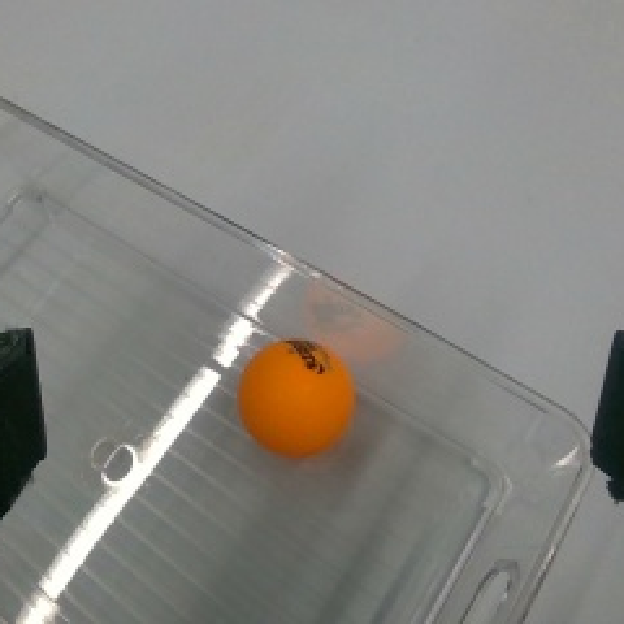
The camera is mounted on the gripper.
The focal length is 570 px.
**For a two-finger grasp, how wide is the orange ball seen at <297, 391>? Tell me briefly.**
3.9 centimeters, roughly.

